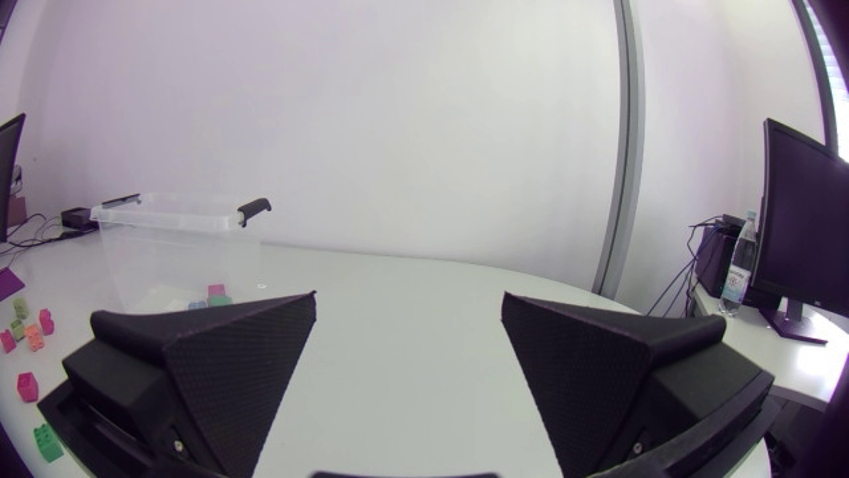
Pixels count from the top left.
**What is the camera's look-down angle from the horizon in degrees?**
15

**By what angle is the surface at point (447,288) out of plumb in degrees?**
90

